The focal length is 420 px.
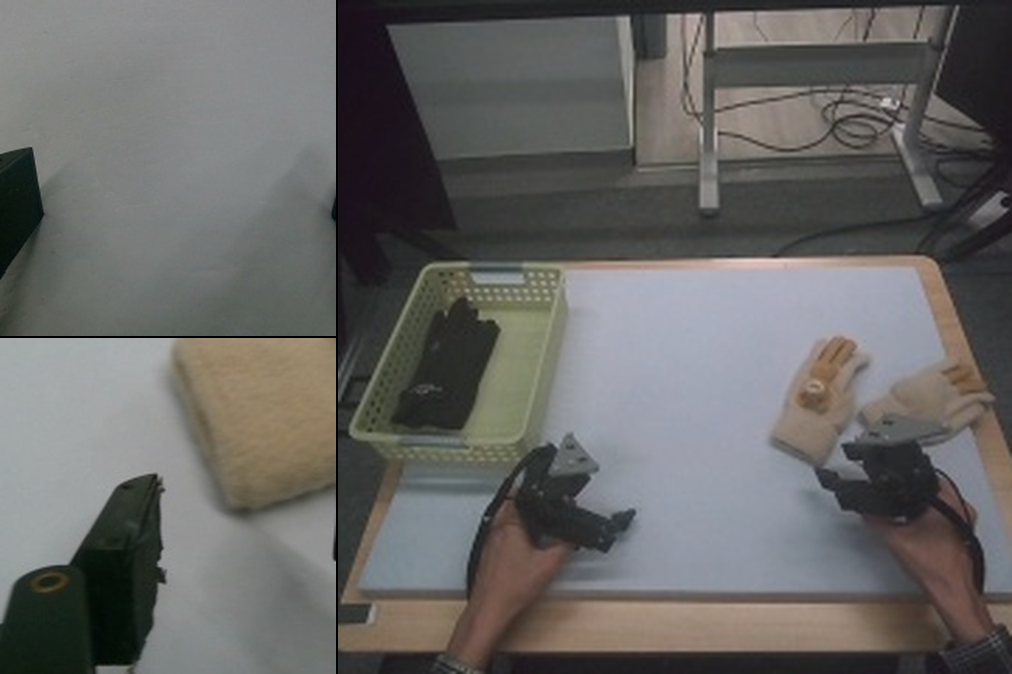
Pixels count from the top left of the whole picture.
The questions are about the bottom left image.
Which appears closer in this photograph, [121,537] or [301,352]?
[121,537]

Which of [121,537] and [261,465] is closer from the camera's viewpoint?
[121,537]

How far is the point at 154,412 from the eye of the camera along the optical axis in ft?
0.523

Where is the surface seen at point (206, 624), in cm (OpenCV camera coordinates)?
(1.2, 3.4, 12.4)

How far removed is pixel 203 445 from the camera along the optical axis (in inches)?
5.66

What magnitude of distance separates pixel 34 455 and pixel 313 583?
105mm

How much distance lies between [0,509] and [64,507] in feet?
0.070

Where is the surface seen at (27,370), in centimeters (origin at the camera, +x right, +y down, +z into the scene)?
(-5.6, -5.5, 17.5)

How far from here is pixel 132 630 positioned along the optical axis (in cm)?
7.5

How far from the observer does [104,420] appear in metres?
0.160

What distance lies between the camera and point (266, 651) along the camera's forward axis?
0.390 feet

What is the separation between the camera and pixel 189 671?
0.119 meters

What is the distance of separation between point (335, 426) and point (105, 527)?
3.26 inches

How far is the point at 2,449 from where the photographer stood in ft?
0.520

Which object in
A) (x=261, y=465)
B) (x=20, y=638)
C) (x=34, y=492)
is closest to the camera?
(x=20, y=638)

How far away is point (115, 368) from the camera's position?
0.171 m

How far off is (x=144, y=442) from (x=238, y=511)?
43mm

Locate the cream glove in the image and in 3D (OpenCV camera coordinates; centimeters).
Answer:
(308, 412), at (4.4, -2.9, 12.8)
